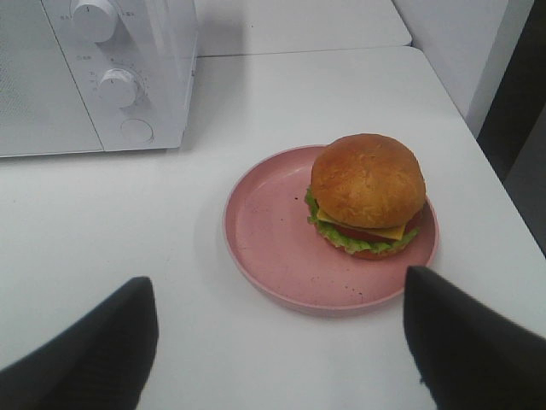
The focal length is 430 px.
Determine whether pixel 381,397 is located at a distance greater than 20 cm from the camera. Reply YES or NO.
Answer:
YES
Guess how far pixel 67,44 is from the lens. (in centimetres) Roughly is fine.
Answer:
40
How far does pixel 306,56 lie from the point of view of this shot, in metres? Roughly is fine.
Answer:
0.65
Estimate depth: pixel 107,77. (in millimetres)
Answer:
417
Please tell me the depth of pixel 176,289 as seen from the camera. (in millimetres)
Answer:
376
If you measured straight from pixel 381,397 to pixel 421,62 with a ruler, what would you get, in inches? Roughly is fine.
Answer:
19
